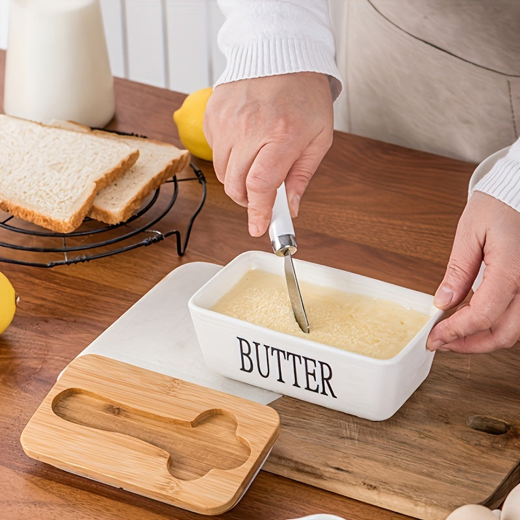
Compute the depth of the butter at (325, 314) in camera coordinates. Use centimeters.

78.1 cm from the camera.

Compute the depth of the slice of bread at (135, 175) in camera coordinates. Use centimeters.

97.7 cm from the camera.

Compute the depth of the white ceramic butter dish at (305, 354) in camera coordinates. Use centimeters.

74.0 cm from the camera.

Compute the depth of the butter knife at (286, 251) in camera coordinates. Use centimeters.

78.0 cm from the camera.

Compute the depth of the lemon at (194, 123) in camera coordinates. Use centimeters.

103.2 cm from the camera.

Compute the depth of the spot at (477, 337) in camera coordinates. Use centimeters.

76.9 cm from the camera.

